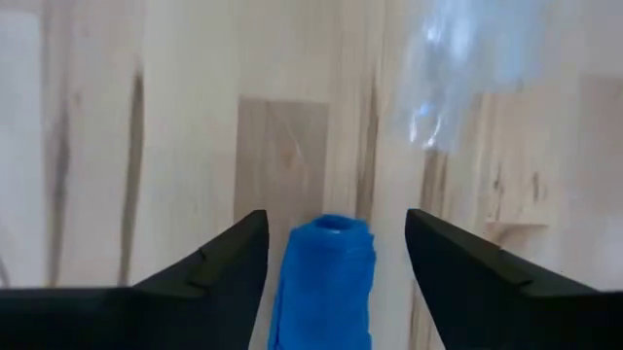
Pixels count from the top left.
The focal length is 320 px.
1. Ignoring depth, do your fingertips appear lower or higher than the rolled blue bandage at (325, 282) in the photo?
Higher.
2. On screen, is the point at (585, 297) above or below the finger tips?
Below.
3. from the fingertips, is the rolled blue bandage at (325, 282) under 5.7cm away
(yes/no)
Yes.
